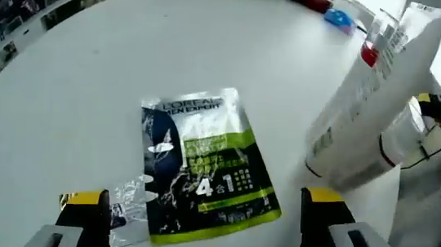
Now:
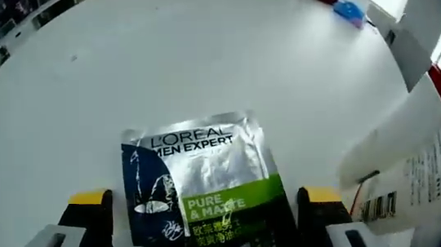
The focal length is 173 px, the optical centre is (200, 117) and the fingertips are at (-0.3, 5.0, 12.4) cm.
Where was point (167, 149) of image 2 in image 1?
[174, 110]
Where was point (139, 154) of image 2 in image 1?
[153, 114]
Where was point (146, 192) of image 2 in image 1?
[156, 138]
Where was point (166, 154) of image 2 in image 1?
[173, 113]
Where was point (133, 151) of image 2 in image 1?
[149, 112]
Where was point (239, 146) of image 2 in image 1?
[224, 111]
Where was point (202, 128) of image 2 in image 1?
[198, 99]
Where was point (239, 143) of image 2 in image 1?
[224, 109]
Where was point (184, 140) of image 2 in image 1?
[186, 105]
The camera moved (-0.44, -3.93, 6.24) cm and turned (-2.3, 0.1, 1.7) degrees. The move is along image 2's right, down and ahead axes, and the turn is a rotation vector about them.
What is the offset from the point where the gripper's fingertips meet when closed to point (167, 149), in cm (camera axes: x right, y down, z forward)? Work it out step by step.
Match in image 1: (174, 110)
Lens distortion: small
With the camera's turn undone = (174, 110) rotated by (2.3, -0.1, -1.7) degrees = (173, 104)
Shift in y = 104 − 149 = -45 px
Pixels from centre = 104 − 117 = -13 px
Depth = (focal length × move down − pixels from centre × move ahead) ÷ shift = (173 × (-3.93) − (-13) × 6.24) ÷ (-45) = (-679.89 − (-81.12)) ÷ (-45) = -598.77 ÷ (-45) = 13.3 cm
Right of the camera = (x − centre x) × depth ÷ focal length = (167 − 200) × 13.3 ÷ 173 = -2.5 cm
Down from the camera = (y − centre y) × depth ÷ focal length = (149 − 117) × 13.3 ÷ 173 = 2.5 cm
From the fingertips = (right, down, depth) − fingertips = (-2.5, 2.5, 13.3) − (-0.3, 5.0, 12.4) = (-2.2, -2.5, 0.9) cm
Would closing now pinch that exact spot? no
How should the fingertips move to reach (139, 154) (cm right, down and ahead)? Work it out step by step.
Match in image 1: (153, 114)
Lens distortion: small
With the camera's turn undone = (153, 114) rotated by (2.3, -0.1, -1.7) degrees = (152, 108)
Shift in y = 108 − 154 = -46 px
Pixels from centre = 108 − 117 = -9 px
Depth = (focal length × move down − pixels from centre × move ahead) ÷ shift = (173 × (-3.93) − (-9) × 6.24) ÷ (-46) = (-679.89 − (-56.16)) ÷ (-46) = -623.73 ÷ (-46) = 13.6 cm
Right of the camera ≈ -5.1 cm
Down from the camera ≈ 3.1 cm
From the fingertips = (right, down, depth) − fingertips = (-5.1, 3.1, 13.6) − (-0.3, 5.0, 12.4) = (-4.8, -1.9, 1.2) cm
Would closing now pinch that exact spot? no
